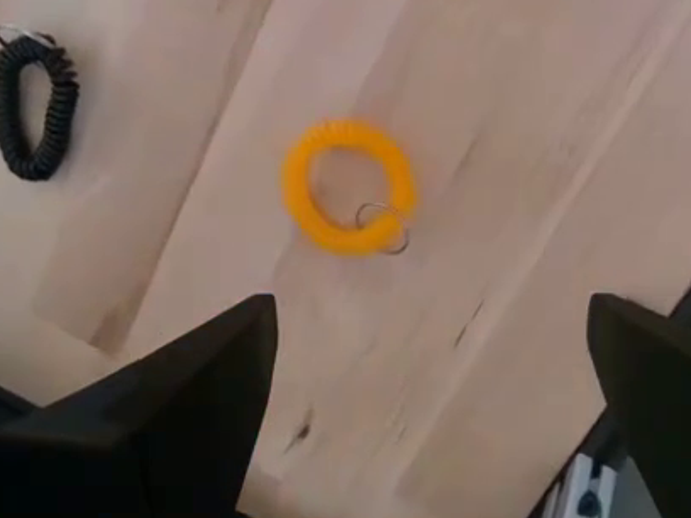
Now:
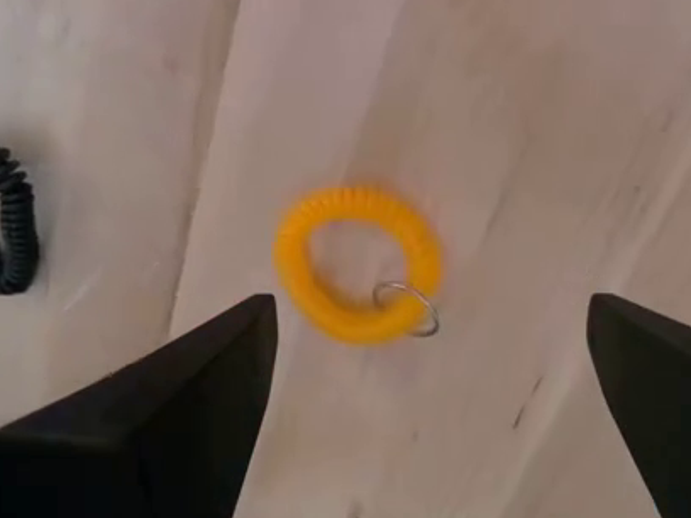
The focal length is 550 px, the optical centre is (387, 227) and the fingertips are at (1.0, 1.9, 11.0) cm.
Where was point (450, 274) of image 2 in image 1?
[423, 203]
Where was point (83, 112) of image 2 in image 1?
[138, 29]
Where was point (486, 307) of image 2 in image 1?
[448, 234]
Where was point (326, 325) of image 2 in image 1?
[313, 234]
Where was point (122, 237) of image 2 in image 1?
[149, 141]
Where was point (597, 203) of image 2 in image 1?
[541, 156]
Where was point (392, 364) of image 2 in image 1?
[362, 276]
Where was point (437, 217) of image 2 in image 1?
[418, 155]
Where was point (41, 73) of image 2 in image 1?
out of view
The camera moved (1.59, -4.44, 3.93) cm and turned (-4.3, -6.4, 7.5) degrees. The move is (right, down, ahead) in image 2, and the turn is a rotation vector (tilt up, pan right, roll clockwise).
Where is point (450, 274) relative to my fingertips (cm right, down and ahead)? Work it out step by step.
Same point in image 1: (423, 203)
Lens distortion: small
Corrected for the turn = (423, 203) rotated by (4.3, 6.4, -7.5) degrees = (479, 152)
Disparity in y = 152 − 274 = -122 px
Pixels from centre = 152 − 227 = -75 px
Depth = (focal length × move down − pixels from centre × move ahead) / disparity = (550 × (-4.44) − (-75) × 3.93) / (-122) = (-2442 − (-294.75)) / (-122) = -2147.25 / (-122) = 17.6 cm
Right of the camera = (x − centre x) × depth / focal length = (450 − 387) × 17.6 / 550 = 2.0 cm
Down from the camera = (y − centre y) × depth / focal length = (274 − 227) × 17.6 / 550 = 1.5 cm
From the fingertips = (right, down, depth) − fingertips = (2.0, 1.5, 17.6) − (1.0, 1.9, 11.0) = (1.0, -0.4, 6.6) cm
If I closed now, would that point be between the fingertips? no
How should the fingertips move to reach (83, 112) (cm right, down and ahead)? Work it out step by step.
Same point in image 1: (138, 29)
Lens distortion: small
Corrected for the turn = (138, 29) rotated by (4.3, 6.4, -7.5) degrees = (177, 22)
Disparity in x = 177 − 83 = 94 px
Pixels from centre = 177 − 387 = -210 px
Depth = (focal length × move right − pixels from centre × move ahead) / disparity = (550 × 1.59 − (-210) × 3.93) / 94 = (874.5 − (-825.3)) / 94 = 1699.8 / 94 = 18.1 cm
Right of the camera = (x − centre x) × depth / focal length = (83 − 387) × 18.1 / 550 = -10.0 cm
Down from the camera = (y − centre y) × depth / focal length = (112 − 227) × 18.1 / 550 = -3.8 cm
From the fingertips = (right, down, depth) − fingertips = (-10.0, -3.8, 18.1) − (1.0, 1.9, 11.0) = (-11.0, -5.7, 7.1) cm
If I closed now, would that point be between the fingertips? no
